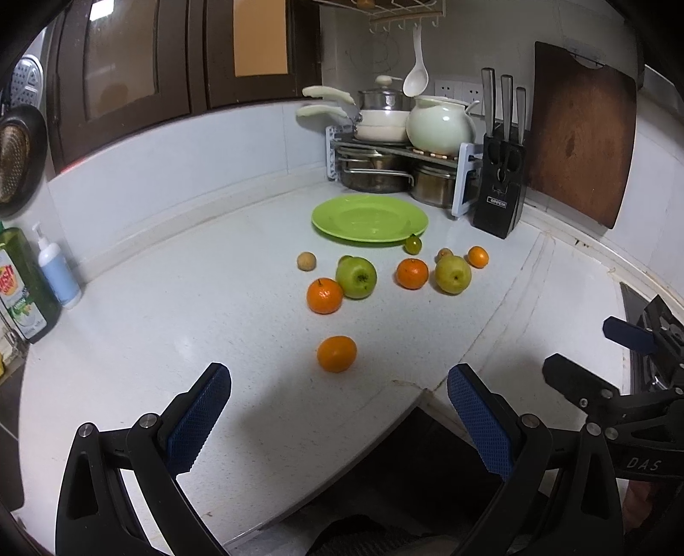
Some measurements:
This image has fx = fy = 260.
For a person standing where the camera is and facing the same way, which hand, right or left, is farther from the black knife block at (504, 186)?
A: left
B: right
A

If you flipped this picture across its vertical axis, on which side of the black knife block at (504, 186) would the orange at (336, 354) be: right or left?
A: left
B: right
B

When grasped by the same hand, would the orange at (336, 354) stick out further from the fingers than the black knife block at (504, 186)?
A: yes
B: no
B

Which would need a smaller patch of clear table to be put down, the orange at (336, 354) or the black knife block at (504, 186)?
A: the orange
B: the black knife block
A

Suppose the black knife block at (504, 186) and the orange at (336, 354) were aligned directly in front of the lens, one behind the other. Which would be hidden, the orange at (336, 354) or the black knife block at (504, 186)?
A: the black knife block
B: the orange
A

